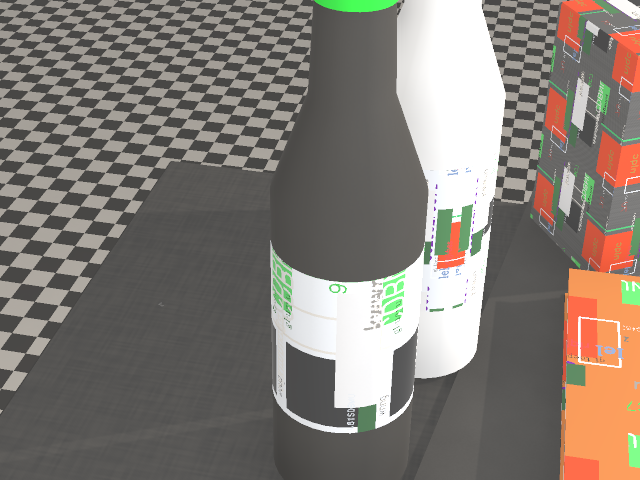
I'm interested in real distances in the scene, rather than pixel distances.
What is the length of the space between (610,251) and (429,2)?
206 millimetres

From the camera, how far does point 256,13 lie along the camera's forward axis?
9.058ft

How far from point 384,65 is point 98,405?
23.3 cm

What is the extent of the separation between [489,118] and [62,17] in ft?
7.88

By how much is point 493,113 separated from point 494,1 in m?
2.46

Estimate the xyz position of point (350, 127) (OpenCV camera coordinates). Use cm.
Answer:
(1.1, -3.9, 39.5)

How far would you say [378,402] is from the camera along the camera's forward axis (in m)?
0.45

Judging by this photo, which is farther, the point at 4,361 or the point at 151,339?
the point at 4,361

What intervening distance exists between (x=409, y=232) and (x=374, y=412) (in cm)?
8.3

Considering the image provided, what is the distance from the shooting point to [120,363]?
55.5 centimetres

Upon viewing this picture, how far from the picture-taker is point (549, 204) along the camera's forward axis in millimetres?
640

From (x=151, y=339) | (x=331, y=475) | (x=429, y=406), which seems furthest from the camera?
(x=151, y=339)

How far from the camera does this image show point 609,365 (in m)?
0.53

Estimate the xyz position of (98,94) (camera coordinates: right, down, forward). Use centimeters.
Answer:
(-46.6, -30.6, 238.2)

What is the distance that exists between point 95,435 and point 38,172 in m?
1.67

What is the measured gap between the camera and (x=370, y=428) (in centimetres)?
45.9

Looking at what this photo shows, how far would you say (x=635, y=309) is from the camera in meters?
0.56

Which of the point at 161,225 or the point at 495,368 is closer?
the point at 495,368

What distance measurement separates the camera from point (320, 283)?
419 millimetres

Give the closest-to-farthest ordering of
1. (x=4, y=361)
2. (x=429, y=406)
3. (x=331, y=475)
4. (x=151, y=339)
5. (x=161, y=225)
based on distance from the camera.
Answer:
(x=331, y=475), (x=429, y=406), (x=151, y=339), (x=161, y=225), (x=4, y=361)

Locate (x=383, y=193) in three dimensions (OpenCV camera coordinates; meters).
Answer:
(0.023, -0.017, 0.403)

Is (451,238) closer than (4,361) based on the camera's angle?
Yes

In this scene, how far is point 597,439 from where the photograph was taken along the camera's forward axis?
48.6cm
